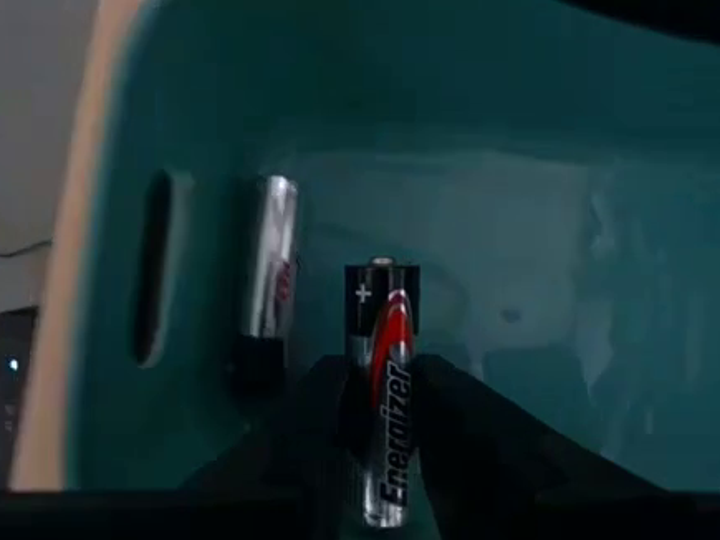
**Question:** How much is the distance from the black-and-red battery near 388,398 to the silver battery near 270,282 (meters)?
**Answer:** 0.031 m.

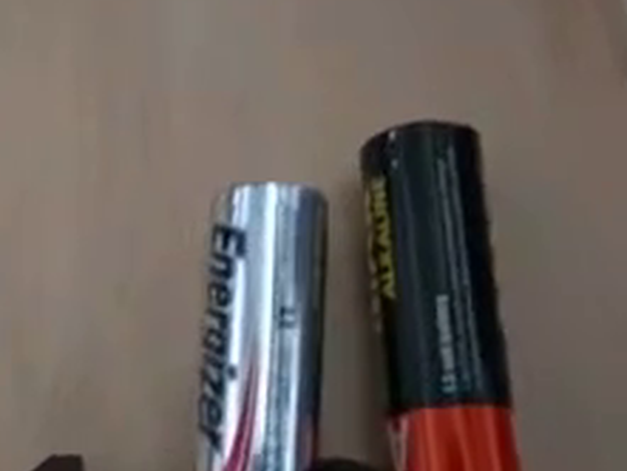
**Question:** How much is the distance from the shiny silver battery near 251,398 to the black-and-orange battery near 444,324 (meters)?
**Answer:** 0.022 m.

